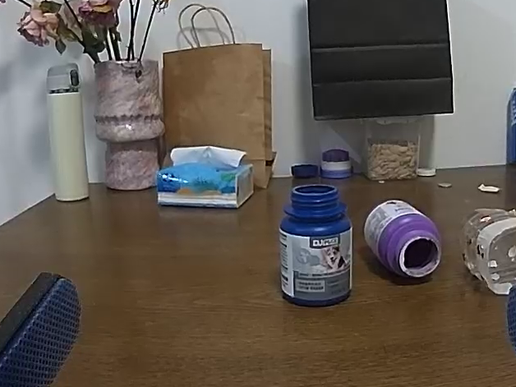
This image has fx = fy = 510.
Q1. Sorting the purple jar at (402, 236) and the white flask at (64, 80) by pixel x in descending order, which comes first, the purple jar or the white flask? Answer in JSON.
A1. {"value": "the purple jar"}

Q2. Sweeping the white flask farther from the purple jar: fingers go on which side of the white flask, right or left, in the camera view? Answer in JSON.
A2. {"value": "right"}

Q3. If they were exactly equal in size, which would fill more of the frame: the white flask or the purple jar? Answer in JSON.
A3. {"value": "the purple jar"}

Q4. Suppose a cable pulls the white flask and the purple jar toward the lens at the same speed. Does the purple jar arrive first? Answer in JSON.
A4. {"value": "yes"}

